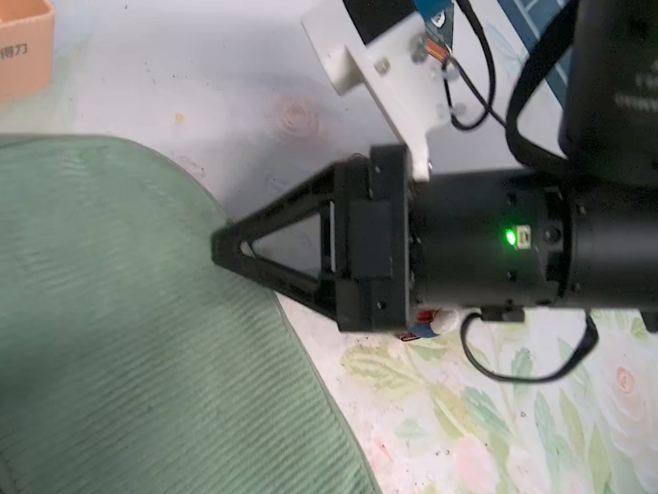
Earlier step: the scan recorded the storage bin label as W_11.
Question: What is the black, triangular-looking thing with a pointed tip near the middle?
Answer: A robot gripper

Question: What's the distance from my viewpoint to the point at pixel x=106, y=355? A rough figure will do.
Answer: 19 cm

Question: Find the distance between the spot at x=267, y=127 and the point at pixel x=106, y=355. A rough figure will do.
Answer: 17 cm

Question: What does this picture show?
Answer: A black robotic gripper with its fingers closed is held above a table, with a green ribbed cloth or mat on the left.

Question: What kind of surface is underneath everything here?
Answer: It is a pale surface printed with flowers and leaves.

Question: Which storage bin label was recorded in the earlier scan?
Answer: W_11

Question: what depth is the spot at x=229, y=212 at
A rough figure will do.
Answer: 26 cm

